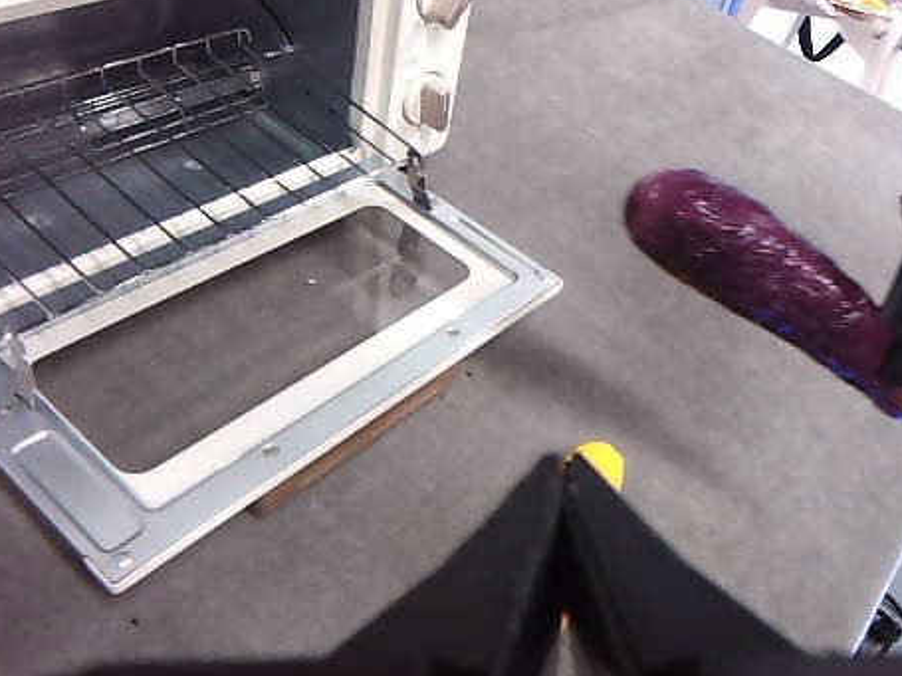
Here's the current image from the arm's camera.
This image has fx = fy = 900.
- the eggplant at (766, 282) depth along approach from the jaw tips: 23.4 centimetres
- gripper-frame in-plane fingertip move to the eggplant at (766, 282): right: 8.0 centimetres, down: 4.7 centimetres
